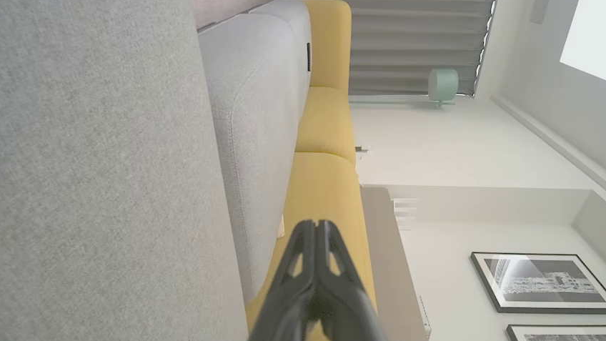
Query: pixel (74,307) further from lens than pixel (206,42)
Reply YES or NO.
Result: NO
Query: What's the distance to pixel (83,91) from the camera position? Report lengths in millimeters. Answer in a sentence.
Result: The depth of pixel (83,91) is 183 mm.
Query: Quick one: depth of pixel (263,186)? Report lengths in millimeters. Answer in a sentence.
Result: Pixel (263,186) lies at roughly 792 mm from the camera.
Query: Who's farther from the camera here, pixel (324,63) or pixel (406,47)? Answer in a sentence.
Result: Depth comparison of pixel (324,63) and pixel (406,47): the farther is pixel (406,47).
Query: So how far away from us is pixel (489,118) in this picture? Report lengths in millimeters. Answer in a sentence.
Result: The distance from the camera to pixel (489,118) comes out to 3251 mm.
